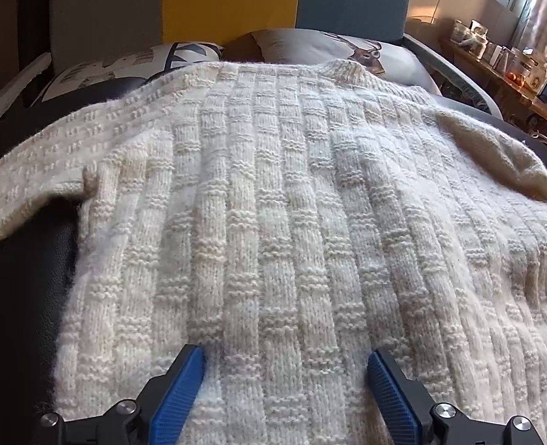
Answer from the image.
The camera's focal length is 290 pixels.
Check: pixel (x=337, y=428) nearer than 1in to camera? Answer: No
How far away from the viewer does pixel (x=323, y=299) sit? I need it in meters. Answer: Approximately 0.124m.
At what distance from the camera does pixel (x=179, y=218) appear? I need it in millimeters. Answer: Estimated at 141mm.
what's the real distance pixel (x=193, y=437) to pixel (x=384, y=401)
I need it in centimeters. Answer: That's roughly 7.2cm.
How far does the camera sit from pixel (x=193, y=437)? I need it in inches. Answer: 3.2in, roughly.
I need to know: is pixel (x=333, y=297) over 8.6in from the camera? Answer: No
